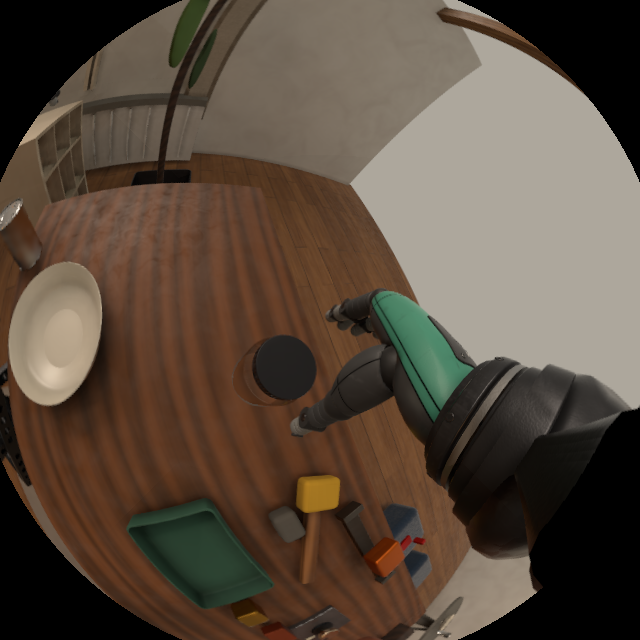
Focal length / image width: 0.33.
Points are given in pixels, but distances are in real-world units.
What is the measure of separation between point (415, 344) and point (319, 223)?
208.8 centimetres

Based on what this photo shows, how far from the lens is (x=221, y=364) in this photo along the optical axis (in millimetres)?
308

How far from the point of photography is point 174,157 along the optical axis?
1.16 metres

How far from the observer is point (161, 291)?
0.29 metres

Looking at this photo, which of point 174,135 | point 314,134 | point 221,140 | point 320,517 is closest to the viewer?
point 320,517

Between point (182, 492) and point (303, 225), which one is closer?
point (182, 492)

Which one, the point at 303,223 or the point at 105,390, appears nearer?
the point at 105,390

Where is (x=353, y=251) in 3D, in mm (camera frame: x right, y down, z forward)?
(343, -701, 2053)

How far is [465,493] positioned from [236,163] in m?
2.52

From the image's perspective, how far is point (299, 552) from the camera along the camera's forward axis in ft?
0.71

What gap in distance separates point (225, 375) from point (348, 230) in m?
2.21

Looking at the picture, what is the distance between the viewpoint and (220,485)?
0.739ft

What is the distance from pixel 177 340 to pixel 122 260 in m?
0.20

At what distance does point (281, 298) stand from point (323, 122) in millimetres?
2459

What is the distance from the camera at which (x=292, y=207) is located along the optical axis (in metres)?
1.81

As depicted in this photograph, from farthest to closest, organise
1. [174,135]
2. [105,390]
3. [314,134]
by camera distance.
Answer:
[314,134] → [174,135] → [105,390]

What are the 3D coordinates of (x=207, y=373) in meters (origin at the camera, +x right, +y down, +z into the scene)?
(-0.176, 0.084, 0.290)

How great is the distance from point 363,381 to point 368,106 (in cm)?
285.3

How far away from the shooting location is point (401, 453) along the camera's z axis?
1413 millimetres

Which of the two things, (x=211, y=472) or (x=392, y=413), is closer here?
(x=211, y=472)

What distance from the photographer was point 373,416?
1.41 m

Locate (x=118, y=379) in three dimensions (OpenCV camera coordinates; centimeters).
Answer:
(-30.1, 8.9, 20.1)

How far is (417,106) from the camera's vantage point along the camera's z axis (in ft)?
4.72
